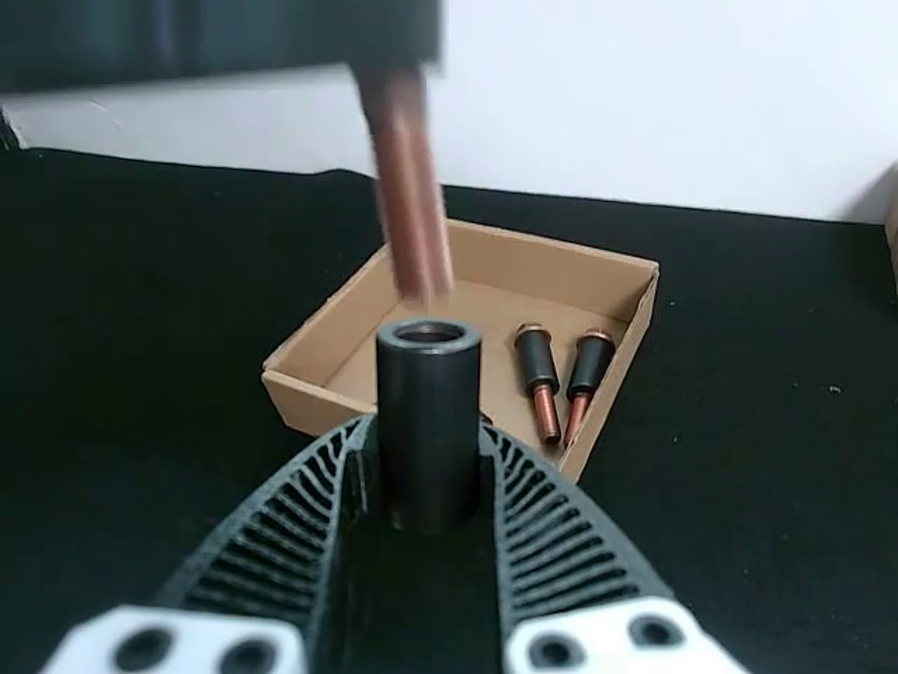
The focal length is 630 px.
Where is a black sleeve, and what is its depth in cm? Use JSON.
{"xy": [428, 372], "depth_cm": 11.1}
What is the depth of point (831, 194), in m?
0.434
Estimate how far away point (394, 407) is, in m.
0.116
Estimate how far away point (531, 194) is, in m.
0.501
